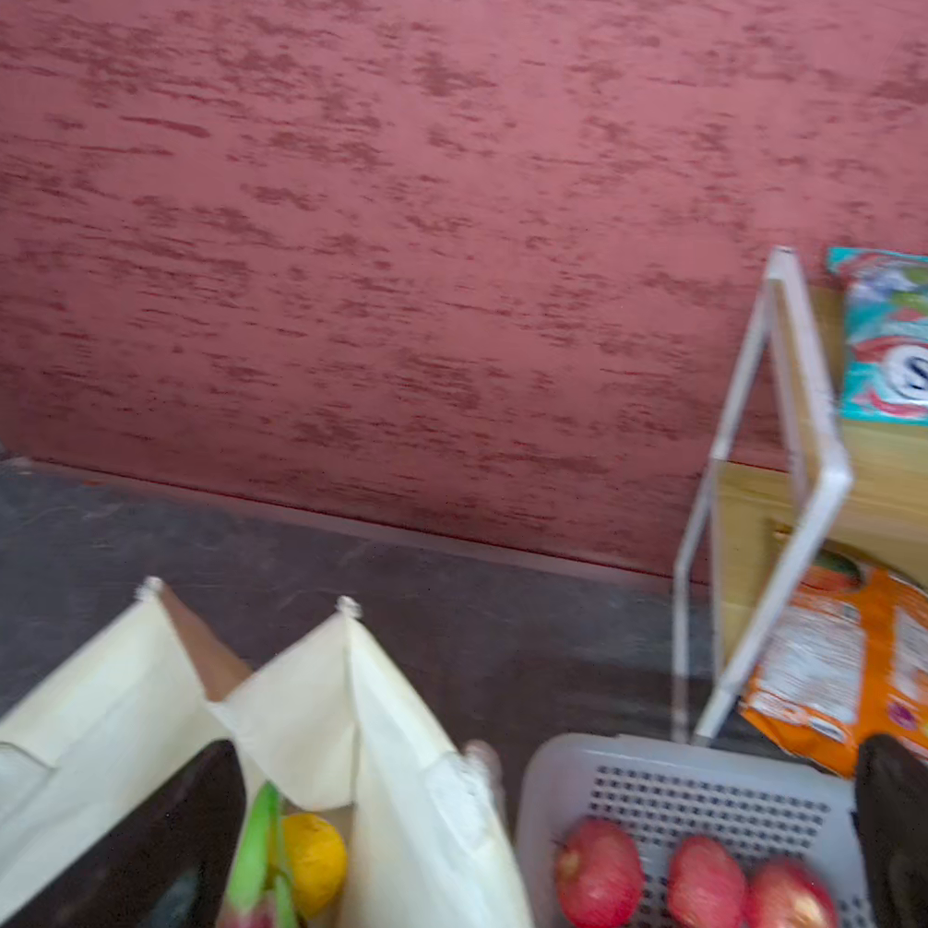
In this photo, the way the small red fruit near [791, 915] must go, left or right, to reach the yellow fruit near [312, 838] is left.
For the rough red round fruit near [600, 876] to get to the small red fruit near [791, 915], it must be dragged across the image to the right.
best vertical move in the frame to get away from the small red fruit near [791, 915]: up
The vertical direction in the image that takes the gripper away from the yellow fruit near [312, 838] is up.
